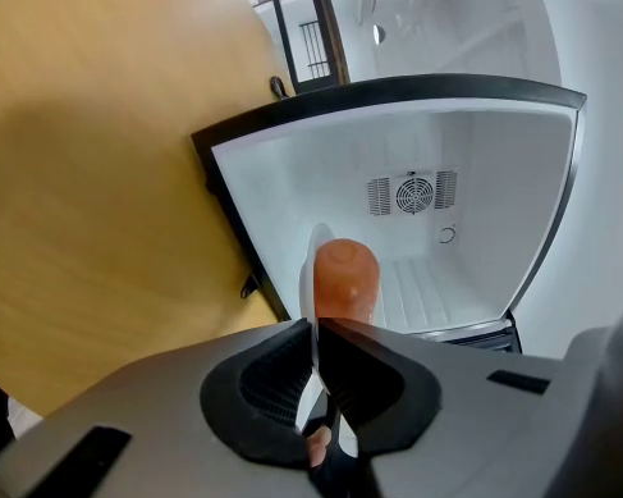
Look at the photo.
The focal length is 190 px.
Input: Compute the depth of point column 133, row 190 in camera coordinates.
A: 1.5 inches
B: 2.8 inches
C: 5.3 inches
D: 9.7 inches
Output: C
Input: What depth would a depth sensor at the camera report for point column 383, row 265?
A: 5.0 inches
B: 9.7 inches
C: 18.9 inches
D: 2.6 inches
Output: C
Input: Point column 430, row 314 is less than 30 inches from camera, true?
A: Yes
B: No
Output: A
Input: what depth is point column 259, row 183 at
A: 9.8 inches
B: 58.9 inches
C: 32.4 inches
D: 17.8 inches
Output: A
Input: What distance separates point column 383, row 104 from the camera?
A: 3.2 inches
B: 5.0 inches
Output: B
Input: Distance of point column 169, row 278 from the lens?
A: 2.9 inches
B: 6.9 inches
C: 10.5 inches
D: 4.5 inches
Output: B
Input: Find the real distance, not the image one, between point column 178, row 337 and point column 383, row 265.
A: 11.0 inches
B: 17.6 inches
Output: B
